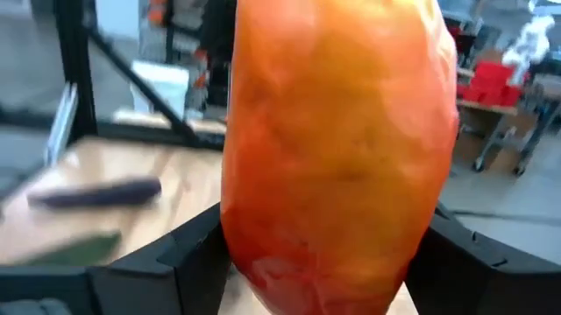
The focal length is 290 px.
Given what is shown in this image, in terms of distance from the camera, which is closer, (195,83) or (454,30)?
(195,83)

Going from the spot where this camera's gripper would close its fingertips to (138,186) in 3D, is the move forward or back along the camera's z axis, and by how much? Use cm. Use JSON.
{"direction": "forward", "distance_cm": 31.3}

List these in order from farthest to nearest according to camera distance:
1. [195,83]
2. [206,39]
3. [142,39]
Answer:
1. [195,83]
2. [142,39]
3. [206,39]

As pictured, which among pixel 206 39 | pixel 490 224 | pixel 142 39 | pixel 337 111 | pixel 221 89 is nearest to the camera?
pixel 337 111

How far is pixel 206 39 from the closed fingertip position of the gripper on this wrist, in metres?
0.172

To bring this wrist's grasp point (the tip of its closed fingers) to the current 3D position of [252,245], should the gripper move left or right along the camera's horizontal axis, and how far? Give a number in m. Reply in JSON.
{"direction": "left", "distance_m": 0.018}

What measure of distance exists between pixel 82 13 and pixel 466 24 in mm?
5006

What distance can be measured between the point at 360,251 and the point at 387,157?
24 millimetres

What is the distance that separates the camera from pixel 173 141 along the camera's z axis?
2.018 feet

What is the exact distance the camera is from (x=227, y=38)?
0.222 meters

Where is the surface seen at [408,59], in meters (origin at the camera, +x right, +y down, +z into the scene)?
(0.026, -0.020, 0.057)

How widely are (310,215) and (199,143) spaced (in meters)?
0.591

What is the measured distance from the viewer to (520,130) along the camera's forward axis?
2899 mm

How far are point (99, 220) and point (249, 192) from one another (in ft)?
1.353

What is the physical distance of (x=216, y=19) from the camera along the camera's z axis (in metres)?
0.212

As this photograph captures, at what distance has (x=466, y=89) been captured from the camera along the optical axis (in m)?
2.508

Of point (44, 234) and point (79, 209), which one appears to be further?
point (79, 209)

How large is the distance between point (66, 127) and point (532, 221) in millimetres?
3018

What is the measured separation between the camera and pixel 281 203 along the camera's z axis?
0.066 metres

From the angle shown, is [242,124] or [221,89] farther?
[221,89]

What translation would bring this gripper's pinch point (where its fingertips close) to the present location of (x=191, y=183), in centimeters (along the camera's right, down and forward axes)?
(-17.3, 2.5, 40.0)

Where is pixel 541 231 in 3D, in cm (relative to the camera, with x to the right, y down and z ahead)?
(197.3, 55.1, 213.4)

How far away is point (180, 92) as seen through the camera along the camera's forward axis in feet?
6.914

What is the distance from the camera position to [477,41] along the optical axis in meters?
3.664

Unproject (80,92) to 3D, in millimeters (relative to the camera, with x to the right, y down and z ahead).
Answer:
(-389, -129, 542)

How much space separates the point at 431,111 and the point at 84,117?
26.22 inches

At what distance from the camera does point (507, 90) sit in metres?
2.452
